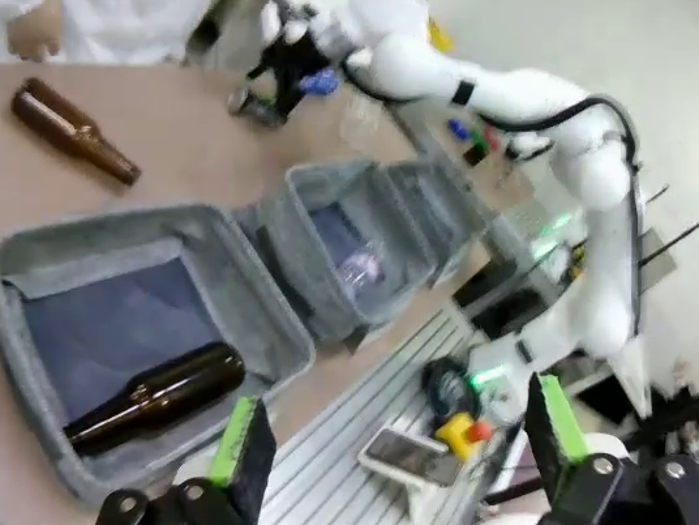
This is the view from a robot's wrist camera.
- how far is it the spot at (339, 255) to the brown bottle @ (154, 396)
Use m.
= 0.416
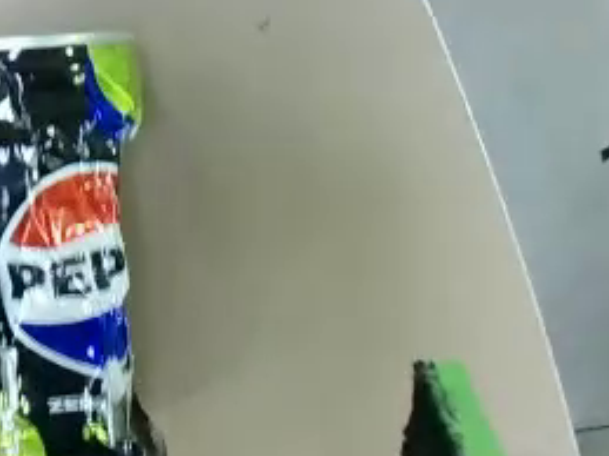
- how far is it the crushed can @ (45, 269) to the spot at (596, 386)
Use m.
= 1.323
